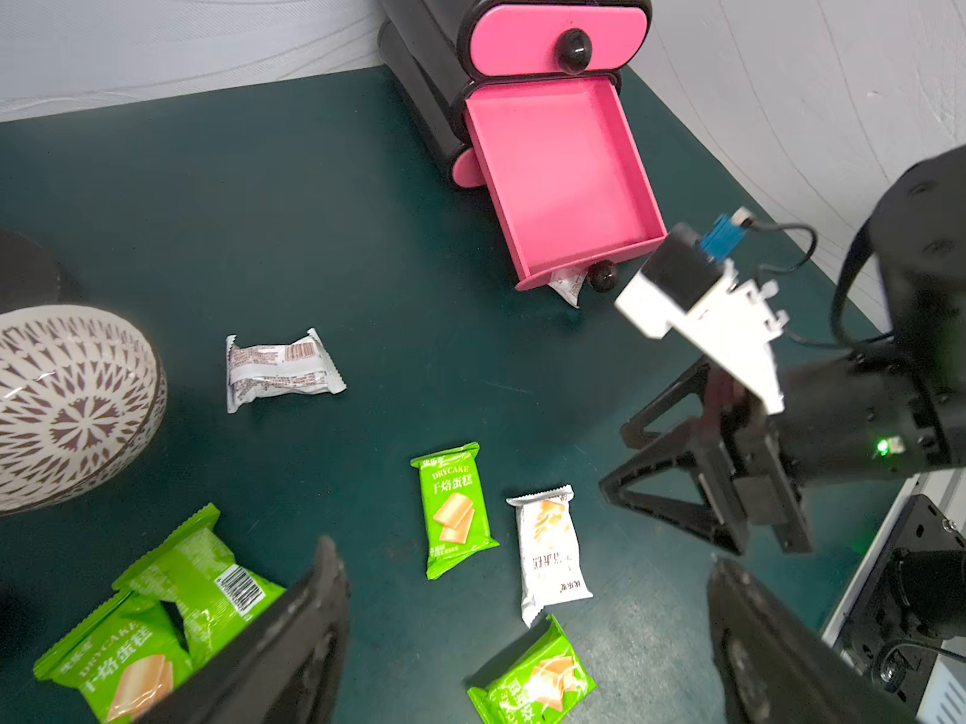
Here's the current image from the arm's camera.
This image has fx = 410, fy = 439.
<question>To push the silver pkt away from the gripper, which side of it should your hand go on, right or left, as seen from the camera?</question>
<answer>Right.</answer>
<question>On a centred gripper, which side is a bumper pad against the silver pkt least needed, right or left?</question>
<answer>Right.</answer>
<question>To centre the patterned bowl located at x=52, y=400 by trimming the frame, which side should I trim, right or left?</question>
<answer>Right.</answer>
